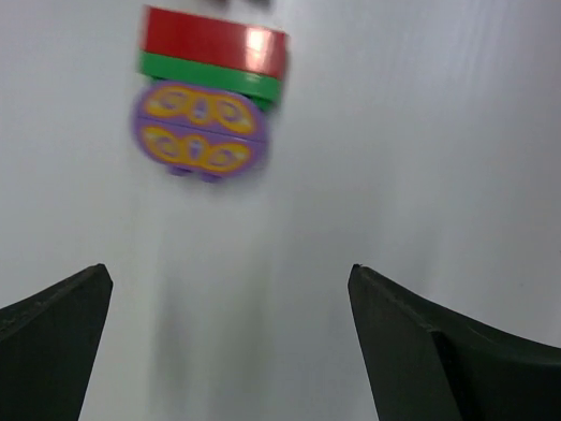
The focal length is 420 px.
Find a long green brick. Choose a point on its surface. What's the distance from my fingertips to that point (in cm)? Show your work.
Where the fingertips would meet: at (227, 278), depth ≈ 14.9 cm
Long green brick: at (262, 88), depth ≈ 18.6 cm
Forward = object depth - fingertip depth = 18.6 - 14.9 = 3.7 cm
Right of the fingertips ≈ 1.4 cm
Down from the fingertips ≈ -7.9 cm
Total distance = √(forward² + right² + down²) = √(3.7² + 1.4² + (-7.9)²) = 8.8 cm
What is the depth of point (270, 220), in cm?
22.9
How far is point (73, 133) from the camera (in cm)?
23.0
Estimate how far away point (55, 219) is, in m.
0.24
